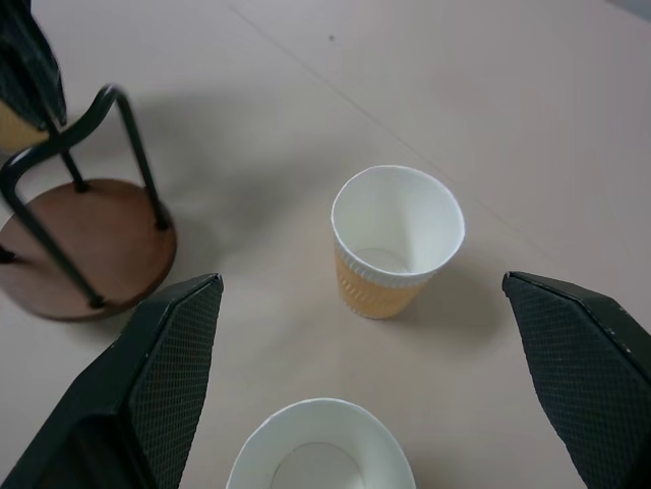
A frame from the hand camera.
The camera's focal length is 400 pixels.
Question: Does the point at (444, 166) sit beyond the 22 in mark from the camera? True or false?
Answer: false

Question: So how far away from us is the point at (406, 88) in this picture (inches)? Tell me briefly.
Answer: The point at (406, 88) sits 15.9 in from the camera.

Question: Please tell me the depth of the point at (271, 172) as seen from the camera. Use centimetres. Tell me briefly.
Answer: The point at (271, 172) appears at a camera distance of 33.6 cm.

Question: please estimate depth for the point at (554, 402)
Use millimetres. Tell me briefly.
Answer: Relative to the camera, the point at (554, 402) sits at a depth of 81 mm.

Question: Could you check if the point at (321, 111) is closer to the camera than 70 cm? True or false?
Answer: true

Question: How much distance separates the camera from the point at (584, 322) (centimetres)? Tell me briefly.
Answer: The point at (584, 322) appears at a camera distance of 7.2 cm.

